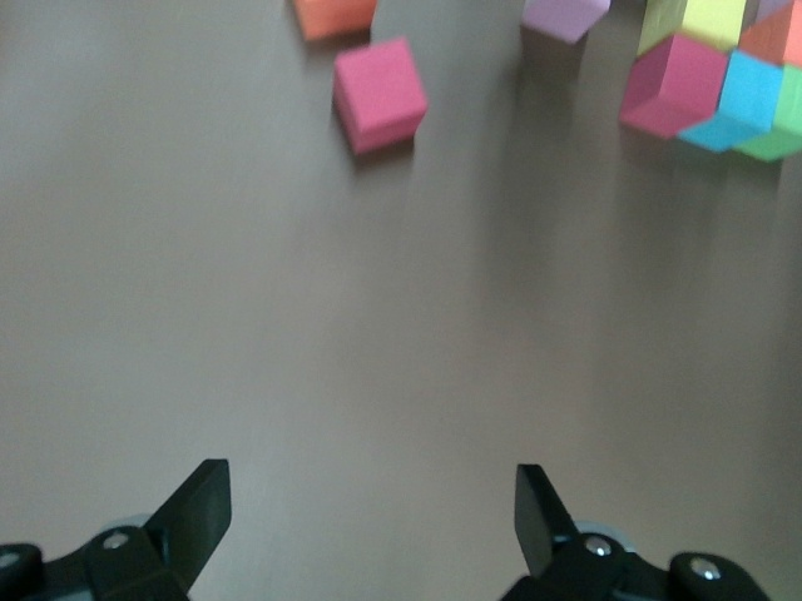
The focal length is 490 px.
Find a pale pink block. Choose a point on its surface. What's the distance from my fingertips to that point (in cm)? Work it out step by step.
Where the fingertips would meet: pixel (374, 489), depth ~ 16.4 cm
Pale pink block: pixel (567, 19), depth ~ 45.0 cm
Forward = object depth - fingertip depth = 45.0 - 16.4 = 28.6 cm
Right of the fingertips ~ 16.2 cm
Down from the fingertips ~ -33.0 cm
Distance = sqrt(forward**2 + right**2 + down**2) = sqrt(28.6**2 + 16.2**2 + (-33.0)**2) = 46.6 cm
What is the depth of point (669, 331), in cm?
50.5
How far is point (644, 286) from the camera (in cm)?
49.9
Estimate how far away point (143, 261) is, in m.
0.412
